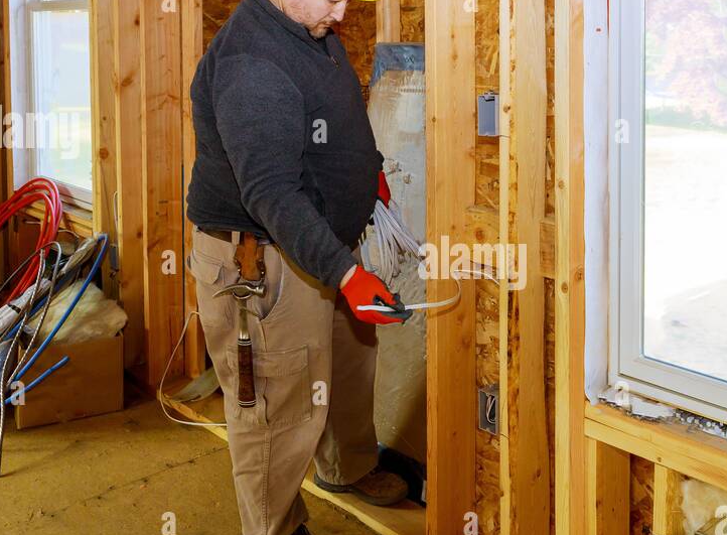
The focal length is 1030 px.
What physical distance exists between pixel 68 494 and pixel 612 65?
2192 mm

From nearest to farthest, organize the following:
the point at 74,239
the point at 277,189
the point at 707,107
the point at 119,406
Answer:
the point at 707,107 → the point at 277,189 → the point at 119,406 → the point at 74,239

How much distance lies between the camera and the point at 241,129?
93.1 inches

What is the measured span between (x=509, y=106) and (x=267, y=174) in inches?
22.4

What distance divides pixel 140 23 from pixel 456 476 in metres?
2.30

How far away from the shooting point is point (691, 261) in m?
1.99

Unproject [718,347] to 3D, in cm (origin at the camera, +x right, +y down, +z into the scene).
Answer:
(68, 15, 192)

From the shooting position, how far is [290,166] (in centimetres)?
238

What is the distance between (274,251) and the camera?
2.61 metres

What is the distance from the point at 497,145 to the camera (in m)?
2.59

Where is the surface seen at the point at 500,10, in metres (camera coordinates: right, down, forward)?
(0.32, -0.59, 2.36)

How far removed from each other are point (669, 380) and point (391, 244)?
1217mm

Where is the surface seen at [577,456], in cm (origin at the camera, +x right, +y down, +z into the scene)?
(47, 42, 222)

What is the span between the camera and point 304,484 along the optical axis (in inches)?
132

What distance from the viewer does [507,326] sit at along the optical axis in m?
2.45

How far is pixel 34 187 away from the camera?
4.87m

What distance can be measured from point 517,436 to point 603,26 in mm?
1004

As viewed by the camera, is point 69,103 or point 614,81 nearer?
point 614,81

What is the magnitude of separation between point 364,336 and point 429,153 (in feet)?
2.22

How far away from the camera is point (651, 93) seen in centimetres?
203

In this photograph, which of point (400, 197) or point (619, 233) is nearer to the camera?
point (619, 233)

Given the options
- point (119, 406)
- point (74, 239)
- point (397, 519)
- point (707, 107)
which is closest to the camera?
point (707, 107)

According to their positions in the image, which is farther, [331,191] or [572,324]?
[331,191]
